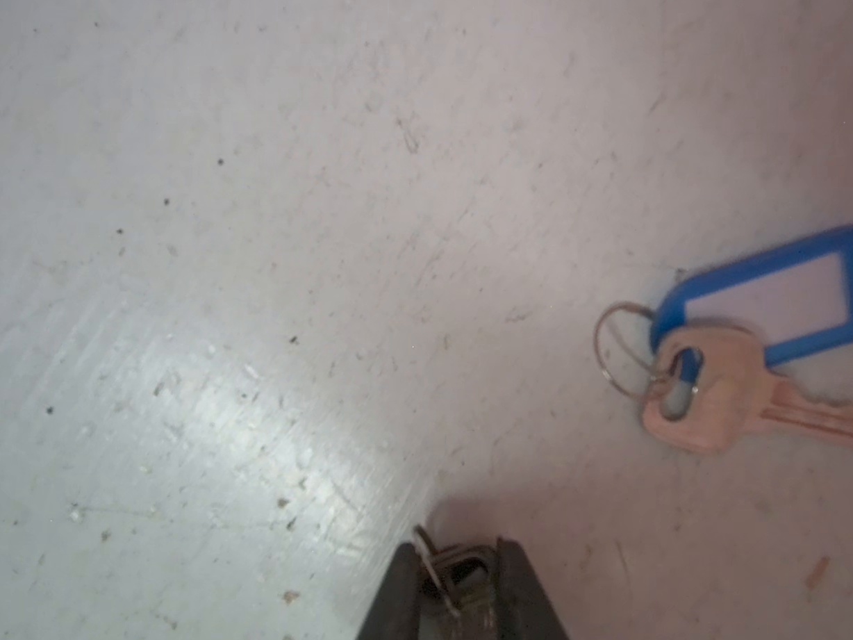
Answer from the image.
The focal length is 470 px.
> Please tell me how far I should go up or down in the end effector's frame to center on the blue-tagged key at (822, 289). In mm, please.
The up/down offset of the blue-tagged key at (822, 289) from the tool axis, in the gripper's own frame, is 48 mm up.
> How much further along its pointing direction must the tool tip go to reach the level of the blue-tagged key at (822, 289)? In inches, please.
Something like 0.8 in.
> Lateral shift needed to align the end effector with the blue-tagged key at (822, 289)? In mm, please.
75 mm to the right to line up with the blue-tagged key at (822, 289).
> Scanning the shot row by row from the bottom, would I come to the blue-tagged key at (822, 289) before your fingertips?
No.
